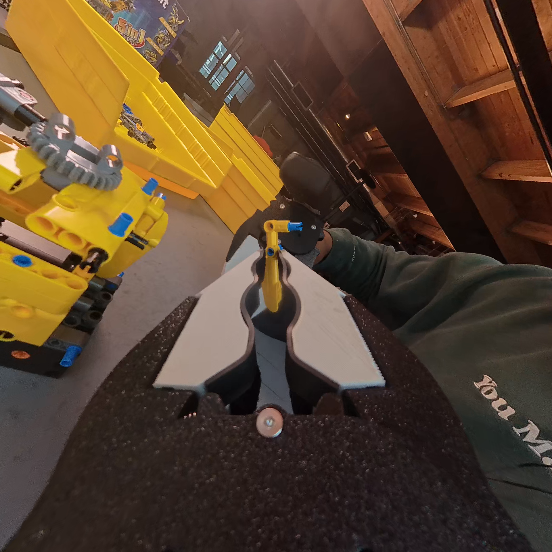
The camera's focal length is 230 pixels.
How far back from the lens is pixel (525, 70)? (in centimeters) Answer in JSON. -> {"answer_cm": 202.1}
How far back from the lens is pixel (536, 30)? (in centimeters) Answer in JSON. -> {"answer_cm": 189.5}
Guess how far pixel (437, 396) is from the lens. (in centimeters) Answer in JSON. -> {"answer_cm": 6.1}
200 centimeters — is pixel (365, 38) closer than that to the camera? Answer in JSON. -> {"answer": false}
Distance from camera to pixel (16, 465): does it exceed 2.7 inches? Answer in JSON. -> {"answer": true}
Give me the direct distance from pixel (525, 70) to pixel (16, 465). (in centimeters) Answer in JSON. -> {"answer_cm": 352.4}
